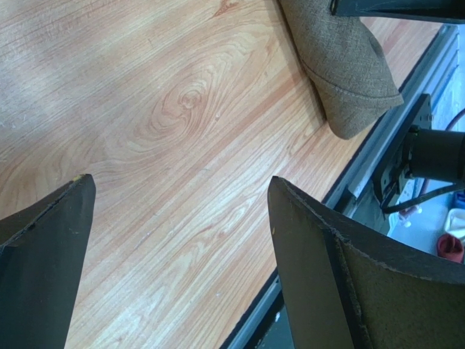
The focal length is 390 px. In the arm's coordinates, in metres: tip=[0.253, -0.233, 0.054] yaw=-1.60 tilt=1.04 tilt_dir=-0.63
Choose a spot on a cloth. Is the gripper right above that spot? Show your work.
Cloth: pixel (340, 52)
Spot straight below the gripper: (110, 170)
Gap right in the picture ≈ 0.172 m
Gap up in the picture ≈ 0.070 m
Picture right, in the arm's axes = (cos(yaw), sin(yaw)) = (cos(-1.60), sin(-1.60)) = (-0.029, -1.000)
Picture up, in the arm's axes = (-sin(yaw), cos(yaw)) = (1.000, -0.029)
Move = gap right × picture right + gap up × picture up = 0.172 × (-0.029, -1.000) + 0.070 × (1.000, -0.029) = (0.065, -0.174) m
Goal = tip + move = (0.253, -0.233) + (0.065, -0.174) = (0.318, -0.407) m
Length of the move = √(0.065² + (-0.174)²) = 0.186 m
Lined up (within 0.02 m)? 0.186 ≥ 0.02, so no
